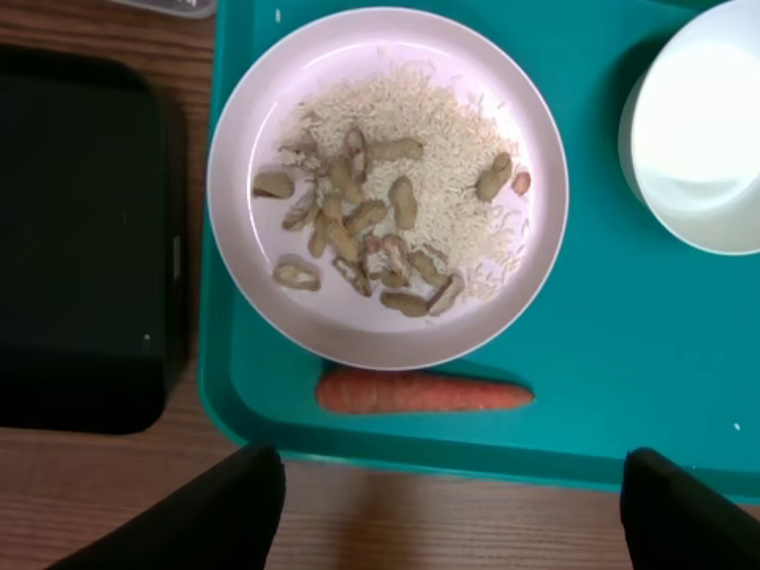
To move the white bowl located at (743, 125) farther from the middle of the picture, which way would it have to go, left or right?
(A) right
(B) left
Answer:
A
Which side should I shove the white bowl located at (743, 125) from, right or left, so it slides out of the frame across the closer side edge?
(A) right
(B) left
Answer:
B
